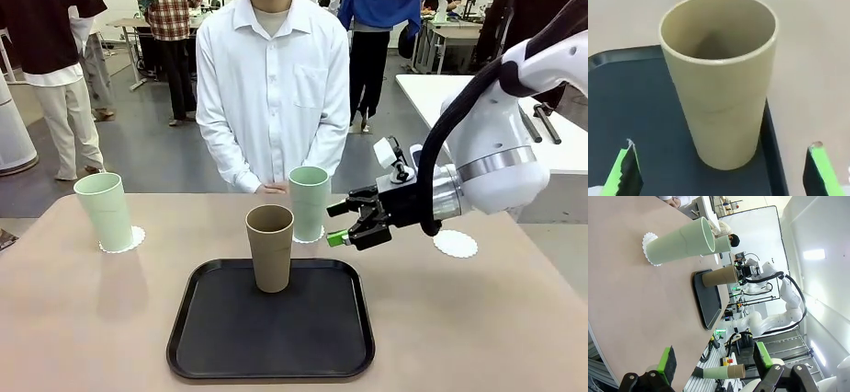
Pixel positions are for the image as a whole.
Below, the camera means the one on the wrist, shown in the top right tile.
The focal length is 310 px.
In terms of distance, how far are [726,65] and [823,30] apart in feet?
1.067

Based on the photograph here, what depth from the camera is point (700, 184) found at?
296 millimetres

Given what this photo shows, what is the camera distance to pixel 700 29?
9.80 inches

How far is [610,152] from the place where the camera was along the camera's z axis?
1.063 feet

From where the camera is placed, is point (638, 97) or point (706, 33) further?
point (638, 97)

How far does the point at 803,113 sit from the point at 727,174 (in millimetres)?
118

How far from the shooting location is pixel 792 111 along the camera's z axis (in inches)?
13.94

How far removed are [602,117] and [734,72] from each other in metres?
0.230

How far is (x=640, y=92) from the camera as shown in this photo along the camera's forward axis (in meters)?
0.381

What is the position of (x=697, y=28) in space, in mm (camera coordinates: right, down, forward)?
(-18, -57, 246)

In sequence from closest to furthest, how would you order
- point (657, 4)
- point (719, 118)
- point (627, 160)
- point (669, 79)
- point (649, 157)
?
1. point (627, 160)
2. point (719, 118)
3. point (649, 157)
4. point (669, 79)
5. point (657, 4)

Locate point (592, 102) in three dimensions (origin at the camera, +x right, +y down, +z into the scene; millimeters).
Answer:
(-163, 8, 374)

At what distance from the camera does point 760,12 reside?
0.227 metres

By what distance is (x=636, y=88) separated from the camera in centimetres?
38.4

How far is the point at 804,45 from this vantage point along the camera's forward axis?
430 mm

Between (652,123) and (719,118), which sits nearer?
(719,118)

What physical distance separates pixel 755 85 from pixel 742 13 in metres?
0.067

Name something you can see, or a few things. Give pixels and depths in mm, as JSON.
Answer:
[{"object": "tan cup", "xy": [719, 78], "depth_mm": 191}]
